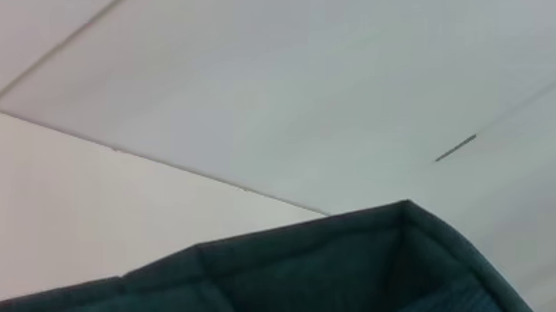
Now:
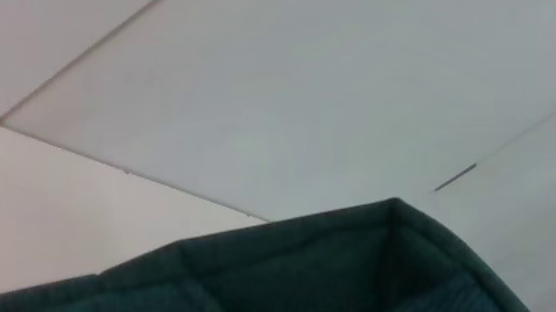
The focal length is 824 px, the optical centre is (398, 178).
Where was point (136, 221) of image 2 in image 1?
[131, 200]
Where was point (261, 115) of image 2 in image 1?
[254, 93]
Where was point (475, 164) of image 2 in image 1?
[475, 135]
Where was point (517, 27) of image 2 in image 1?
out of view
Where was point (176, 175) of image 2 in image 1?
[172, 153]
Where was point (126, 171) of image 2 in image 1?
[121, 150]
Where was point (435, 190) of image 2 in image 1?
[437, 161]
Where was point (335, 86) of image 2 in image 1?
[329, 62]
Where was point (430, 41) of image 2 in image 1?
[425, 15]
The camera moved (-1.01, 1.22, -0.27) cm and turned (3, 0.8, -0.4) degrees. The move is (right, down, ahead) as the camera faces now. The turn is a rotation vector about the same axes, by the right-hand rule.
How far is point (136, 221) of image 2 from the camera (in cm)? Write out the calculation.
Match in image 1: (131, 200)
Lens distortion: small
Without the rotation = (131, 200) rotated by (-3, -0.8, 0.4) degrees = (117, 242)
Shift in y = 242 - 221 = 21 px
Pixels from centre = 242 - 178 = 64 px
Depth = (focal length · move down - pixels from centre · move ahead) / shift = (824 · 1.22 - 64 · (-0.27)) / 21 = (1005.28 - (-17.28)) / 21 = 1022.56 / 21 = 48.7 cm
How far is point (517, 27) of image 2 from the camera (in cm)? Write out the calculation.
Match in image 1: out of view, so can't triangulate
Depth by eye ≈ 55.3 cm
